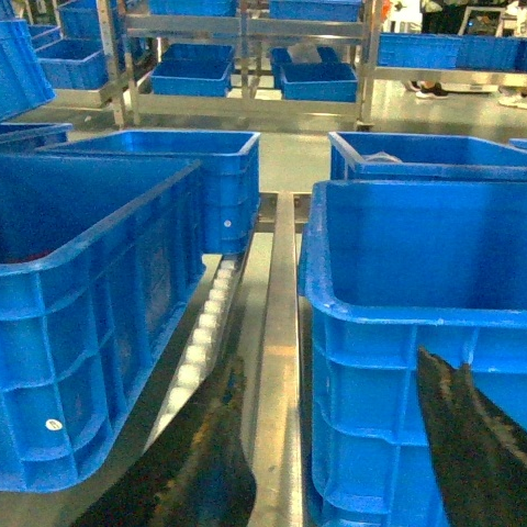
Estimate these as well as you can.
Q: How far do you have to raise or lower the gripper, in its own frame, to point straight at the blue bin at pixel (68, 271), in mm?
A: Move 64 mm down.
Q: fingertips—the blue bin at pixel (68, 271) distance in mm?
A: It measures 220 mm.
